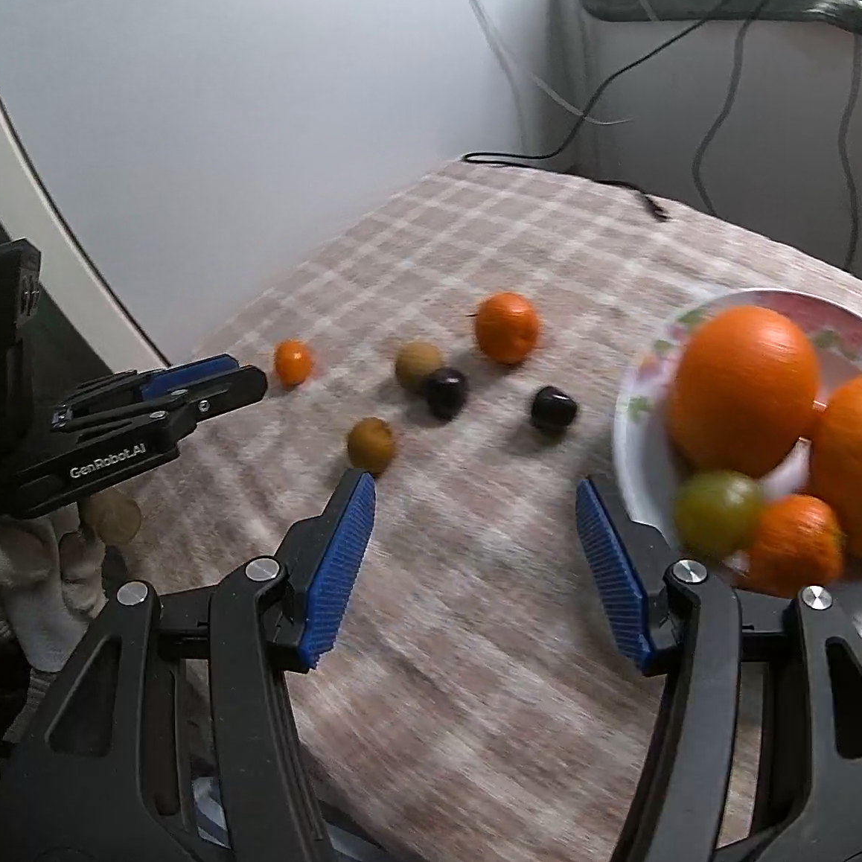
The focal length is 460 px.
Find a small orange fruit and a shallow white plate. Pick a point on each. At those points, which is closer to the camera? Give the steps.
Small orange fruit: at (507, 320), depth ≈ 23.8 cm
Shallow white plate: at (639, 454), depth ≈ 17.1 cm
Depths: 17.1 < 23.8
Answer: shallow white plate
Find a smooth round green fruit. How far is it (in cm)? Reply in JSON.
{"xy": [718, 505], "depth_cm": 13.5}
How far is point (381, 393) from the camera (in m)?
0.256
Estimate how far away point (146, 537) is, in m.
0.218
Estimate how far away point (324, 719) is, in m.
0.139
